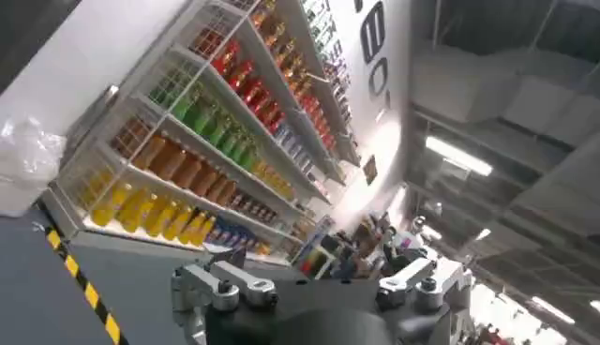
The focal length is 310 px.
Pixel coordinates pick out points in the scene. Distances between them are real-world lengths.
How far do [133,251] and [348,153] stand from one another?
218.3 centimetres

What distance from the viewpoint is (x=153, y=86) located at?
1.381 meters

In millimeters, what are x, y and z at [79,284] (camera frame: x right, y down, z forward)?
(-810, 390, 1095)

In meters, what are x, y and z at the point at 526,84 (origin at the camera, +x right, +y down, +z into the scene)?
(2.280, -0.935, 3.070)

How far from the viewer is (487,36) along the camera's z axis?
3080mm

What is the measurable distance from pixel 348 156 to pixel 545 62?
2080 millimetres

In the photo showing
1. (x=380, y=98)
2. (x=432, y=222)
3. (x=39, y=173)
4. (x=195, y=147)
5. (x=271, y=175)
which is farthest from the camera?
(x=432, y=222)

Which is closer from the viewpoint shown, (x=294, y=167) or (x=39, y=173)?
(x=39, y=173)

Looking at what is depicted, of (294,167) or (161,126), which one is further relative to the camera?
(294,167)

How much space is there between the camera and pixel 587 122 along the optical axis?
116.47 inches

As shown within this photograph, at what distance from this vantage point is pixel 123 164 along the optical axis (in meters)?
1.278

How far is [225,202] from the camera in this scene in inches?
81.94

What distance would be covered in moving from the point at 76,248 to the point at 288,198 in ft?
5.718

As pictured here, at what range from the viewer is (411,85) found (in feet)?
13.101

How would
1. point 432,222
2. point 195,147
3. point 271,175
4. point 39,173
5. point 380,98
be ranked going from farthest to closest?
point 432,222
point 380,98
point 271,175
point 195,147
point 39,173

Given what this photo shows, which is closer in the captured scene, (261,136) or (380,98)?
(261,136)

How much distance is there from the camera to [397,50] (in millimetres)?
3212

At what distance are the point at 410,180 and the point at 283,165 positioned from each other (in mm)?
4386

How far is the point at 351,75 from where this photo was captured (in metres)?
2.764

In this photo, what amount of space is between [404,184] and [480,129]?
244.5cm

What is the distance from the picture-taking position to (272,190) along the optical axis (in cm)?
244.8

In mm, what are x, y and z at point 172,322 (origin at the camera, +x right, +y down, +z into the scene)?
(-544, 605, 1264)

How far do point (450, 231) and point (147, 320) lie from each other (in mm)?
5923
